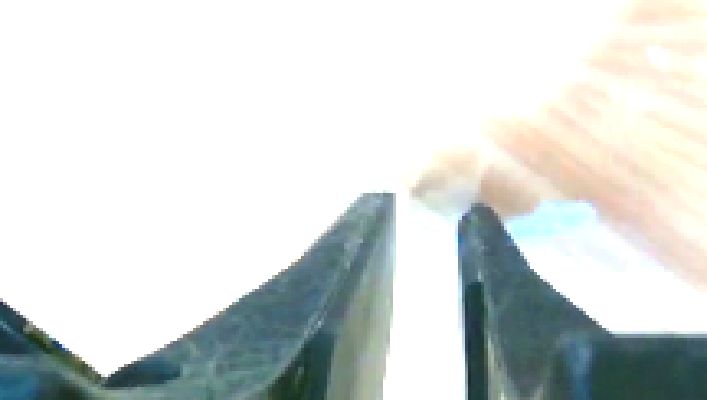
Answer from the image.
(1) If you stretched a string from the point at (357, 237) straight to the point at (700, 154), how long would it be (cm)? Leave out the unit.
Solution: 5.4
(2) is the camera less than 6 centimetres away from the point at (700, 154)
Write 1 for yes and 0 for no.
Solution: 0
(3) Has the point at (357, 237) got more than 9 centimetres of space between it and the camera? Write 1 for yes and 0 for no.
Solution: 1
